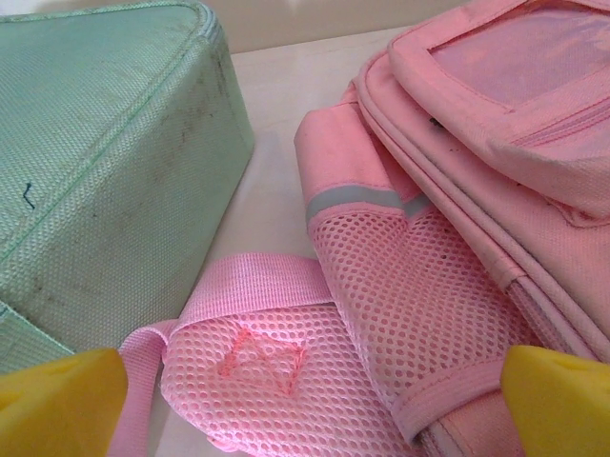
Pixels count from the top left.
Question: Report the depth value at pixel (283,291). (Unit: cm) Round it. Answer in JSON.
Answer: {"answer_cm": 15}

Question: camera distance: pixel (471,240) less than pixel (132,143)? Answer in JSON.
Answer: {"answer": true}

Question: Calculate the distance from pixel (297,95) to pixel (581,196). (Unit: cm) Round it. Answer in JSON.
Answer: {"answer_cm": 24}

Question: Along the viewing direction, how far away is pixel (581,196), in cm? Round it. Answer in JSON.
Answer: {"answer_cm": 11}

Question: What's the 3D distance pixel (198,199) to pixel (471,240), in cm? Round it. Answer in JSON.
Answer: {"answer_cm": 13}

Question: Depth check: which is nearer the camera, pixel (198,199) or pixel (128,134)? Answer in JSON.
Answer: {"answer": "pixel (128,134)"}

Question: Camera distance of pixel (297,95), in cm? Round it. Answer in JSON.
Answer: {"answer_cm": 31}

